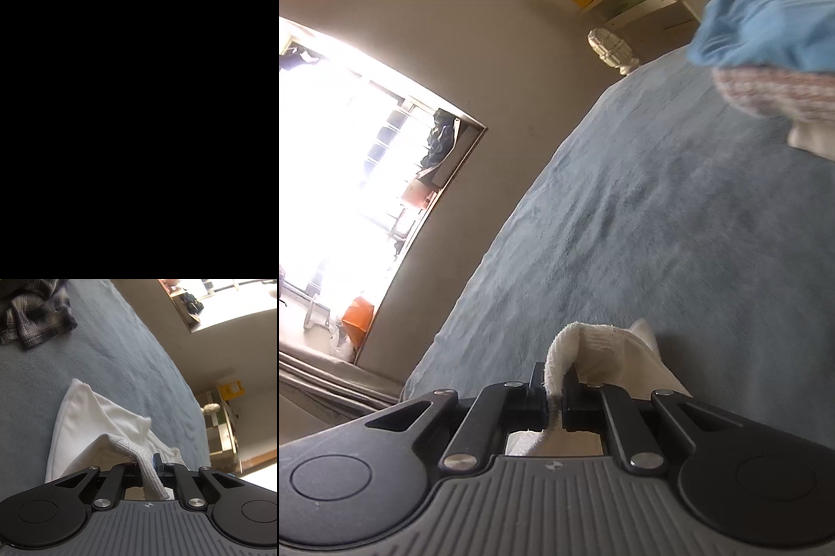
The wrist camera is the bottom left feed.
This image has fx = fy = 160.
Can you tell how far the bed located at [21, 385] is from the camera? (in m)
0.158 metres
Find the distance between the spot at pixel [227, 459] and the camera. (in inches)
54.7 inches
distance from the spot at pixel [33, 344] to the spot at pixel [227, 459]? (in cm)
168.2 centimetres
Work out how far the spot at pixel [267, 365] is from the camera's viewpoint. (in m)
1.355 metres
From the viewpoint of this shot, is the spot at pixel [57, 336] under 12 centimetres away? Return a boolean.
False
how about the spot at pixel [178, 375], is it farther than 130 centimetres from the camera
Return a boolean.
False
